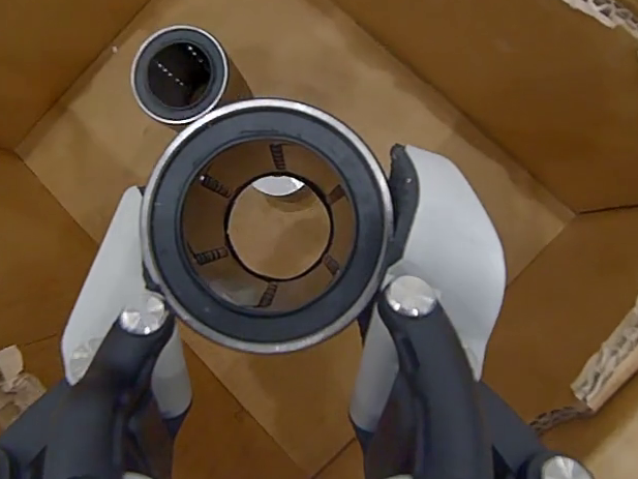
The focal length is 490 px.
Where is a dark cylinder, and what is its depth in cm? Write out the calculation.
Position in the image: (181, 72)
Edge pixels: (136, 101), (222, 46)
Span in the image = sqrt((222 - 136)^2 + (101 - 46)^2) = 102 px
Physical span: about 5.1 cm
Distance from the camera = focal length * physical span / span in the image = 490 * 5.1 / 102 = 24.5 cm
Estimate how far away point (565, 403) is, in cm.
14.4
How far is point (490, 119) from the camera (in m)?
0.265
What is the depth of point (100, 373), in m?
0.080
